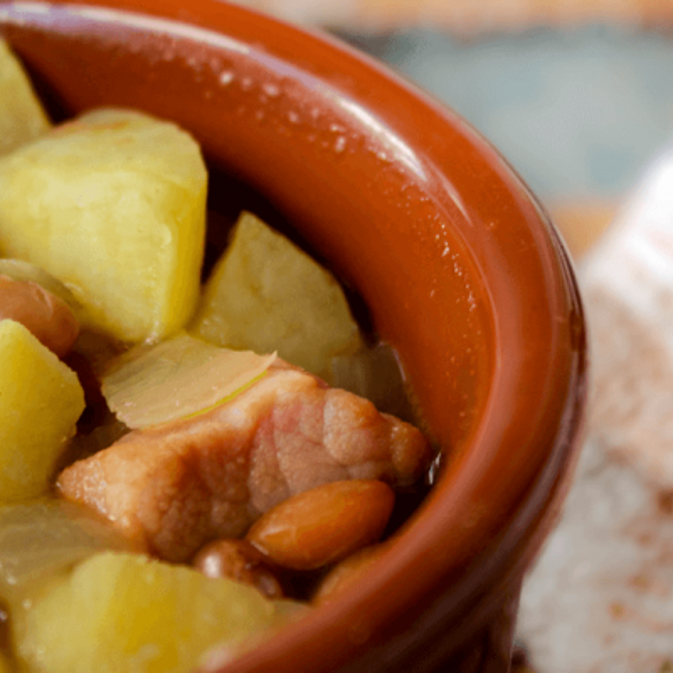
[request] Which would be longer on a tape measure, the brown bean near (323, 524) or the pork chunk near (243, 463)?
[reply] The pork chunk.
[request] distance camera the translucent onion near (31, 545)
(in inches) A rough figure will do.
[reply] 6 in.
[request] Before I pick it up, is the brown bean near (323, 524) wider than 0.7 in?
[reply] No.
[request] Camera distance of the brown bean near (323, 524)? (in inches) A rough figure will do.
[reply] 6 in.
